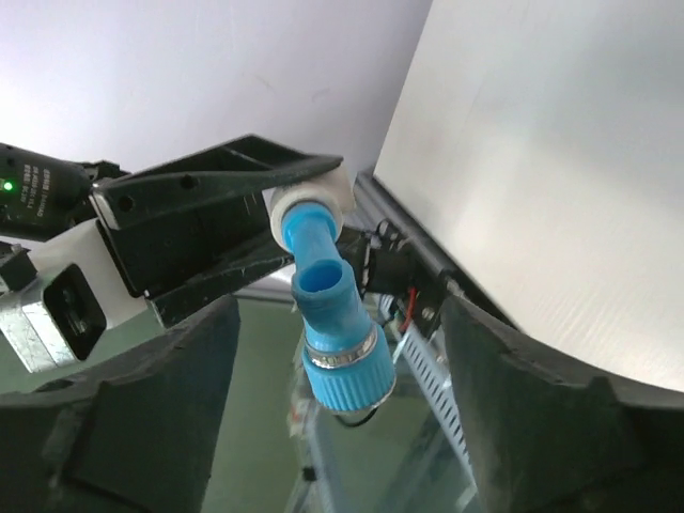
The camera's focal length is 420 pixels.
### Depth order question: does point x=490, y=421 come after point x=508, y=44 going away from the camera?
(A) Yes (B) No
(B)

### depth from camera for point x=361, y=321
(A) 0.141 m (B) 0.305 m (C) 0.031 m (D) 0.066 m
(A)

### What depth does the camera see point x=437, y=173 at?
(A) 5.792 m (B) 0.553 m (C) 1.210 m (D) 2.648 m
(B)

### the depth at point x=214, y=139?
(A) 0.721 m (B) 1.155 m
(A)

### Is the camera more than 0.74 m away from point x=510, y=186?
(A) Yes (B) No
(B)

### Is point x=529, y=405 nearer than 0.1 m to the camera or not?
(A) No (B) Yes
(B)

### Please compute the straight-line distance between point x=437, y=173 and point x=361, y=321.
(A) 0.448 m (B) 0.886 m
(A)

